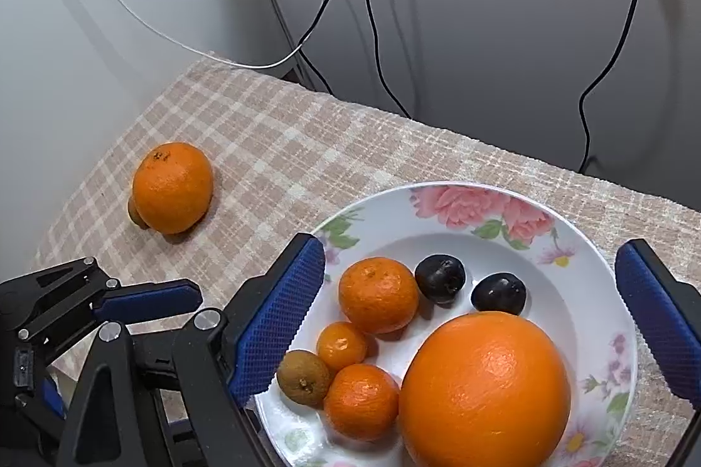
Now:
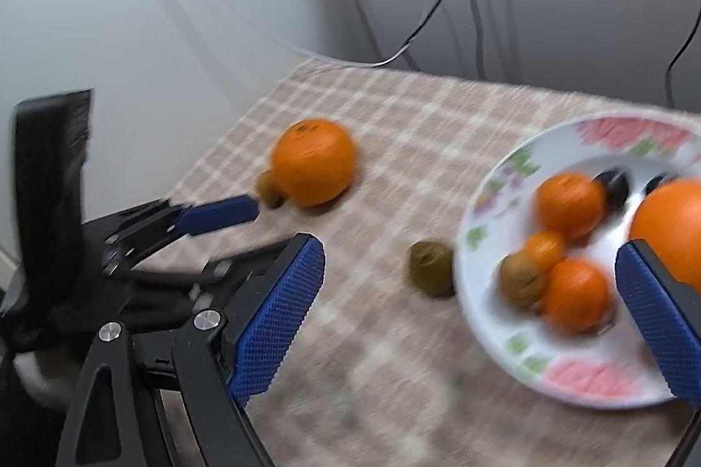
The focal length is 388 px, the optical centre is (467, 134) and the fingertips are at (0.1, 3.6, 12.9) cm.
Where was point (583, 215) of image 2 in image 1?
[384, 316]
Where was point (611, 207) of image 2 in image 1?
[434, 302]
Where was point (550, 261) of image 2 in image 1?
[339, 363]
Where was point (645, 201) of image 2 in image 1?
[440, 331]
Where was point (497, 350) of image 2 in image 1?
[277, 440]
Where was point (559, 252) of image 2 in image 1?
[352, 353]
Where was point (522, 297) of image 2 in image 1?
[299, 397]
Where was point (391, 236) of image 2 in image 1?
[228, 279]
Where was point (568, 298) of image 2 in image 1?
[340, 413]
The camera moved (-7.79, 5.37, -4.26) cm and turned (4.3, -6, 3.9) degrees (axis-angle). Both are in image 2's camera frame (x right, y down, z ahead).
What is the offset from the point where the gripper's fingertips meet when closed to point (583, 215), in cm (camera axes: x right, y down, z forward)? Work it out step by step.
Same point in image 1: (384, 316)
Lens distortion: too large to triangulate
Estimated depth ≈ 19.9 cm
Right of the camera ≈ 6.2 cm
Down from the camera ≈ 4.4 cm
From the fingertips = (right, down, depth) − fingertips = (6.2, 4.4, 19.9) − (0.1, 3.6, 12.9) = (6.1, 0.8, 7.0) cm
Would closing now pinch that exact spot? no
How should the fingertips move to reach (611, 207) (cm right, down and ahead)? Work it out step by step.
Same point in image 1: (434, 302)
Lens distortion: small
Without the rotation = (434, 302) rotated by (-4.3, 6, -3.9) degrees = (487, 338)
Disparity in y = 338 − 207 = 131 px
Pixels from centre = 338 − 134 = 204 px
Depth = (focal length × move down − pixels from centre × move ahead) / disparity = (388 × 5.37 − 204 × (-4.26)) / 131 = (2083.56 − (-869.04)) / 131 = 2952.6 / 131 = 22.5 cm
Right of the camera ≈ 8.9 cm
Down from the camera ≈ 4.6 cm
From the fingertips = (right, down, depth) − fingertips = (8.9, 4.6, 22.5) − (0.1, 3.6, 12.9) = (8.8, 1.0, 9.6) cm
Would closing now pinch that exact spot? no
